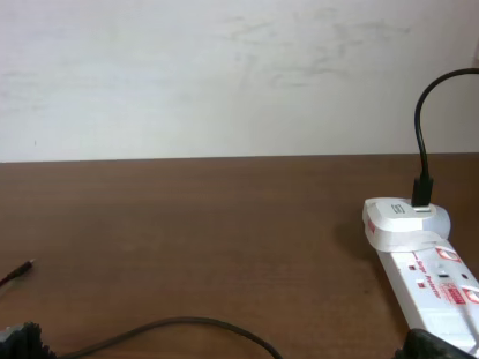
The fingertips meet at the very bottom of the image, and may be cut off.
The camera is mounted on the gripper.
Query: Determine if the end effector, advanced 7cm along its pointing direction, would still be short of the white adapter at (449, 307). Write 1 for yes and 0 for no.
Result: 1
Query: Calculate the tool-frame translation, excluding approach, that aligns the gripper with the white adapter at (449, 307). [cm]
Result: right by 17.2cm; down by 11.8cm
